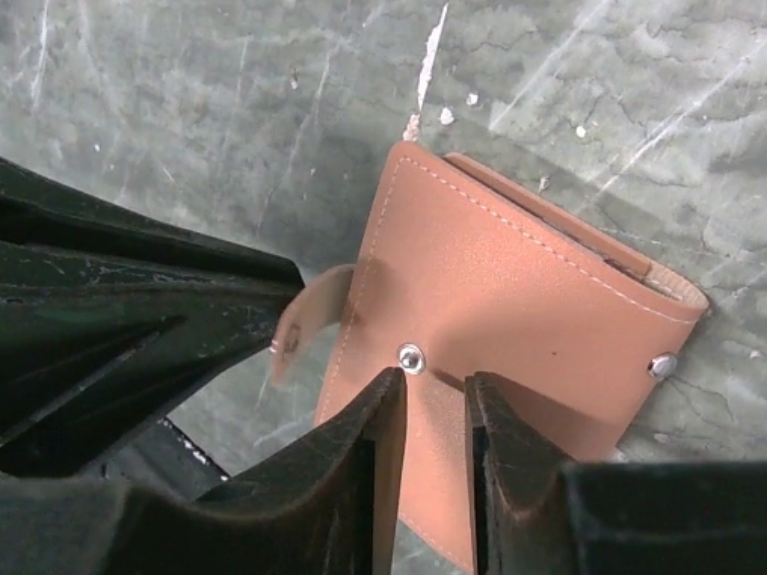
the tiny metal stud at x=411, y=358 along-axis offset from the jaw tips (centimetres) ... 0.8
